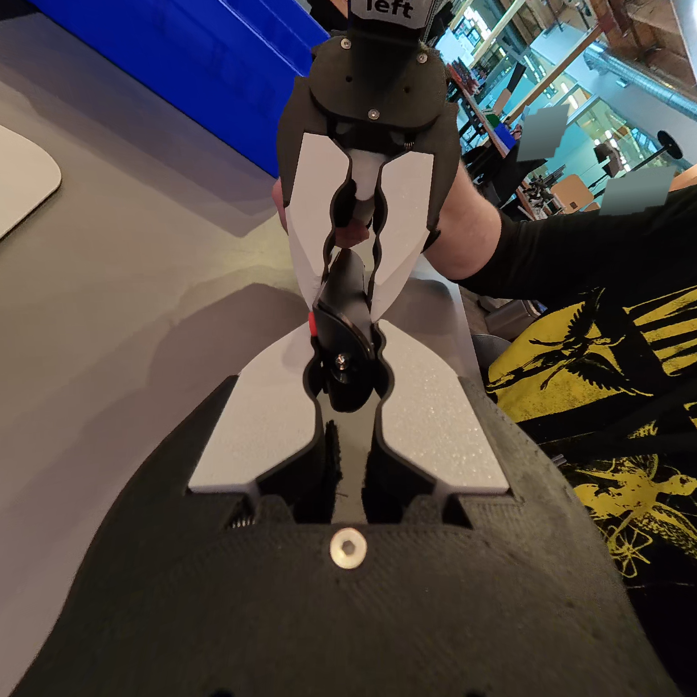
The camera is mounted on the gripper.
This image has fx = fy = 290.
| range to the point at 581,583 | 4.8 cm |
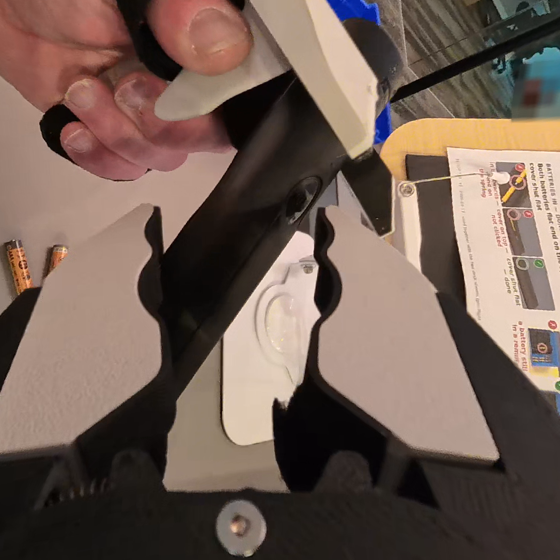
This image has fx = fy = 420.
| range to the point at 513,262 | 34.6 cm |
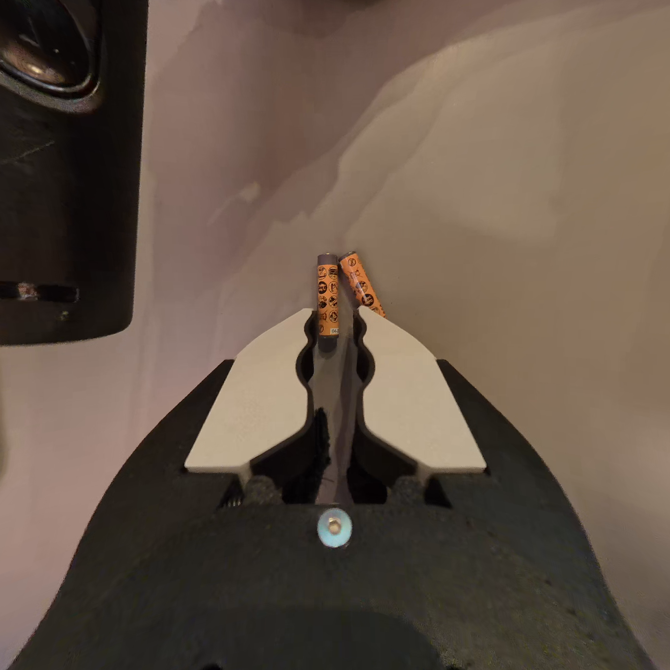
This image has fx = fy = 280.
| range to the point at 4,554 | 13.8 cm |
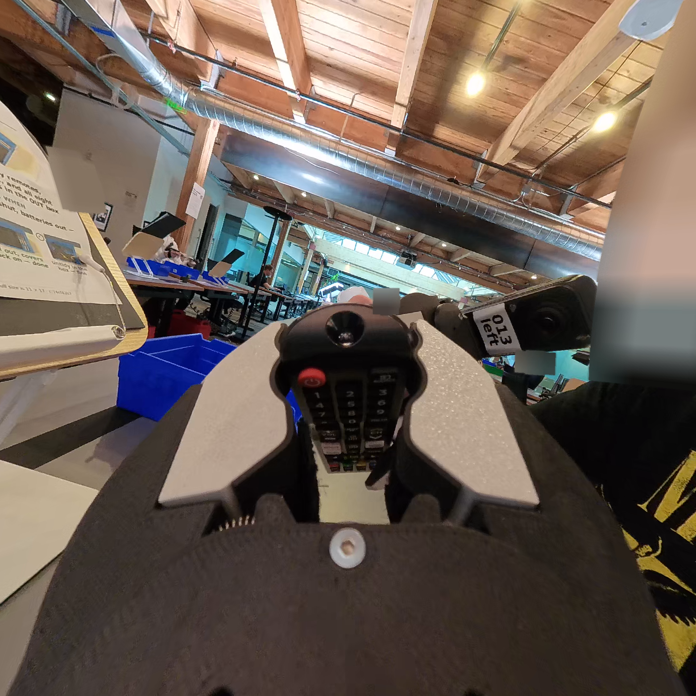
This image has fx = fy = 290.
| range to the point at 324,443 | 13.6 cm |
